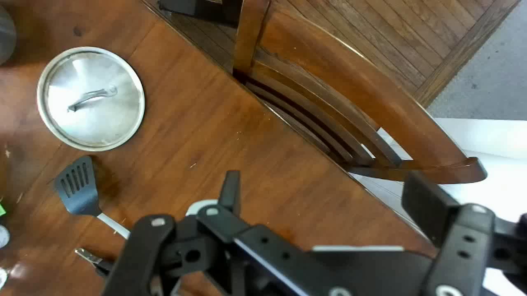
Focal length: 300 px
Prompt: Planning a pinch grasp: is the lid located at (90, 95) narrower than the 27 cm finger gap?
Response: Yes

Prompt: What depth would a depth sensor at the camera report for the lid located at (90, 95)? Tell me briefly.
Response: Approximately 55.4 cm.

